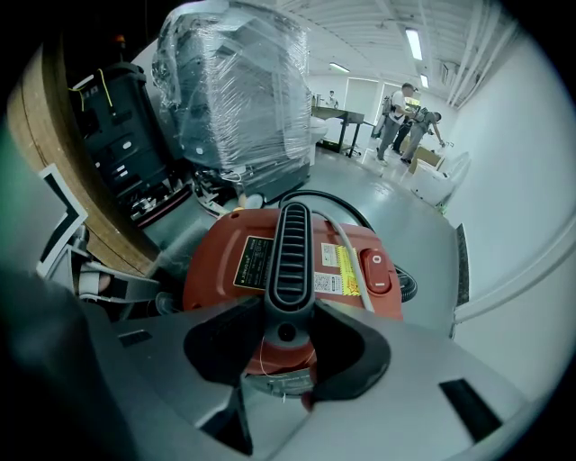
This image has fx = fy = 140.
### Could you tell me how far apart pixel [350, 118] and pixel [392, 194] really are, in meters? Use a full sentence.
From pixel [350, 118] to pixel [392, 194] it is 1.075 m.

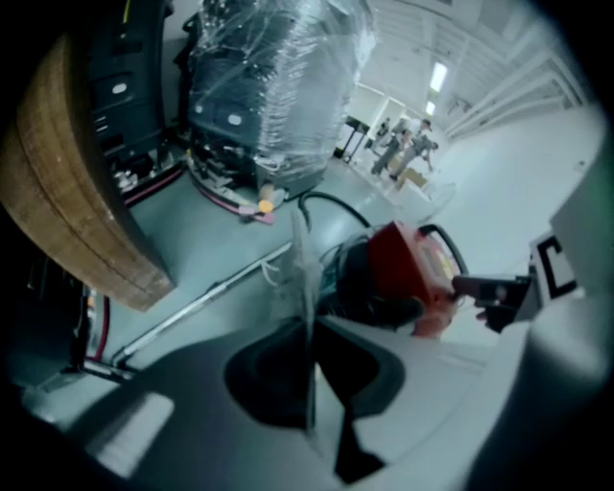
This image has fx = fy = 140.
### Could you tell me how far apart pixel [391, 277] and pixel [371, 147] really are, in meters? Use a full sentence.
From pixel [391, 277] to pixel [371, 147] it is 5.994 m.

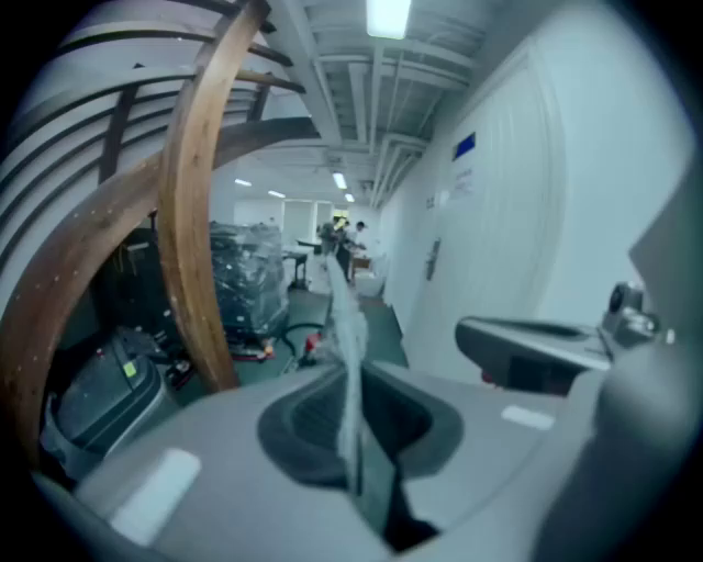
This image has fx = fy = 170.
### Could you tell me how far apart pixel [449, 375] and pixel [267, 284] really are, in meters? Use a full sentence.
From pixel [449, 375] to pixel [267, 284] it is 1.364 m.

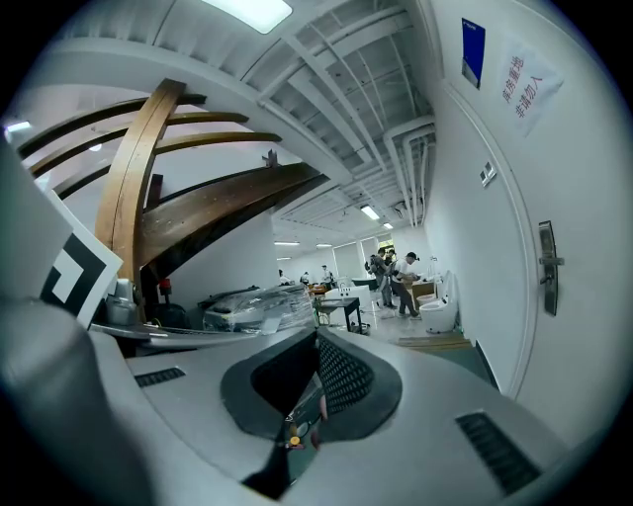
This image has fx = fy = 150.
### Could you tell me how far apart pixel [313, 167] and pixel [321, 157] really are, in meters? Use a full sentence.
From pixel [313, 167] to pixel [321, 157] it is 0.178 m.

